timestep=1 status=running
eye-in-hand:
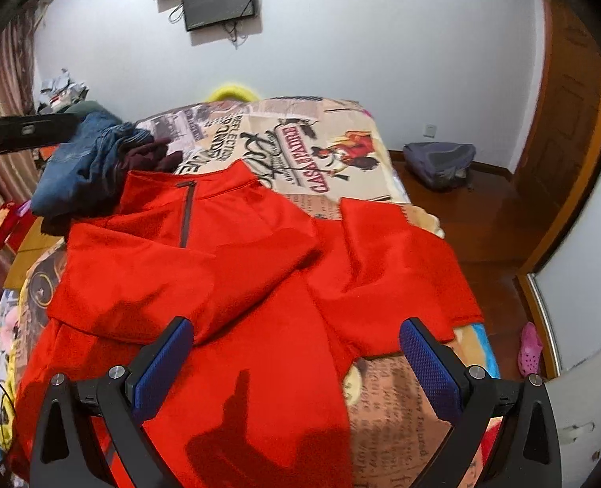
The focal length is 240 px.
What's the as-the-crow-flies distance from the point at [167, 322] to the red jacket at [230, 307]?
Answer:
About 0.082 metres
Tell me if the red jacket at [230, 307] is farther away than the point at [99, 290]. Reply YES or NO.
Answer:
NO
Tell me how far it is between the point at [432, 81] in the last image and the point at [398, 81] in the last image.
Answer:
About 0.226 metres
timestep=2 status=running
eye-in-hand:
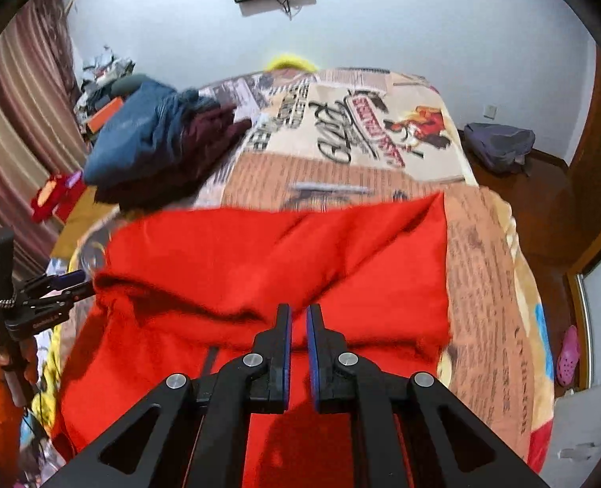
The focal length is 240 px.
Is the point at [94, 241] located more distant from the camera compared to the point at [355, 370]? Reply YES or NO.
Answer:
YES
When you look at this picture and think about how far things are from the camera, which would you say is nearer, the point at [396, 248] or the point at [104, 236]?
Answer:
The point at [396, 248]
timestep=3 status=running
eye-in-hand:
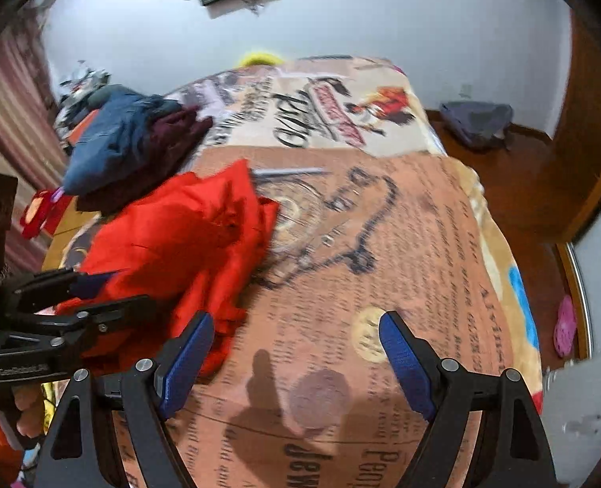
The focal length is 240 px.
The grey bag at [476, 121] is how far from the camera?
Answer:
About 0.916 metres
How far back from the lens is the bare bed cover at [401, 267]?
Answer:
About 0.189 metres
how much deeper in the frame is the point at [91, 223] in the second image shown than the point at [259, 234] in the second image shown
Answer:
About 0.341 metres
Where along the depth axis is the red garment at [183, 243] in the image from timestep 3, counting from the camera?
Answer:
About 0.153 metres
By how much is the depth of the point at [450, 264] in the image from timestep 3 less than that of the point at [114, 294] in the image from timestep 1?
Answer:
0.064 metres
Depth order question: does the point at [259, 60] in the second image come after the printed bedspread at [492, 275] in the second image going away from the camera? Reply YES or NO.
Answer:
YES
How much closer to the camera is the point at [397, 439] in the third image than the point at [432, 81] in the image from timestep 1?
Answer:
0.956 metres
